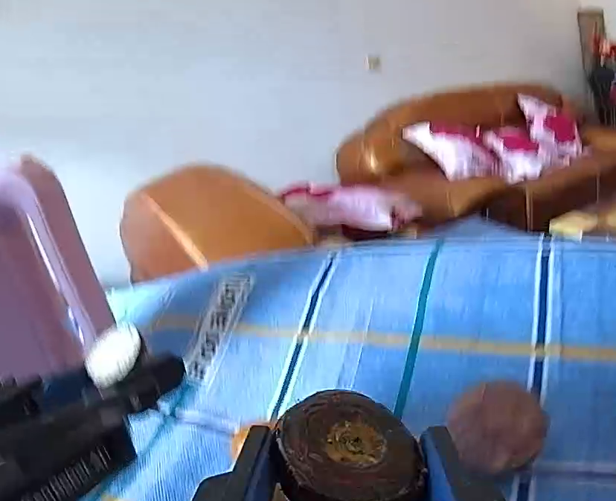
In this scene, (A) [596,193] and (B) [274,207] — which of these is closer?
(B) [274,207]

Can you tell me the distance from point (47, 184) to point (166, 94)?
80.52 inches

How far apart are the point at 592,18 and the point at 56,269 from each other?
4.591 metres

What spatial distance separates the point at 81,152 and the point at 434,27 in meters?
2.252

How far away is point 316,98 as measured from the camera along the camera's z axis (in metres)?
2.453

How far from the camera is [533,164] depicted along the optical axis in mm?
2148

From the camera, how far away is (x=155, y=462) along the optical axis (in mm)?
254

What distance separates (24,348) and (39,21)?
7.145 feet

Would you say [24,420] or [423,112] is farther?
[423,112]

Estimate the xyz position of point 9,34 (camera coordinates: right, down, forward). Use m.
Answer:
(-1.428, -1.088, 1.668)

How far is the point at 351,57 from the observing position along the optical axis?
249.8 centimetres

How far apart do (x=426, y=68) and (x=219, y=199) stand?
2122mm

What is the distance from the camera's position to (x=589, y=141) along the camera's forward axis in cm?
267.4

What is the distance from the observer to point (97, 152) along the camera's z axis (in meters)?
2.000

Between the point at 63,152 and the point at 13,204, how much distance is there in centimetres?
197.6

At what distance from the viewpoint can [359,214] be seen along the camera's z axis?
1398 millimetres

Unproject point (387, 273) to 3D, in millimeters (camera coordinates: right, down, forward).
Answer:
(56, 16, 317)

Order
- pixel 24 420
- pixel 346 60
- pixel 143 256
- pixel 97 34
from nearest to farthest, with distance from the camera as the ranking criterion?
pixel 24 420
pixel 143 256
pixel 97 34
pixel 346 60

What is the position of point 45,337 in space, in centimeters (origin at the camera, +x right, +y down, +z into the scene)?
(-19.9, 5.8, 29.9)

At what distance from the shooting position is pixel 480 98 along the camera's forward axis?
263.3 centimetres

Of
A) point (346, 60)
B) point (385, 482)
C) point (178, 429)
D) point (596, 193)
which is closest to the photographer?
point (385, 482)

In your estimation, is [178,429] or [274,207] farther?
[274,207]

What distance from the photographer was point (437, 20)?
270.0 centimetres
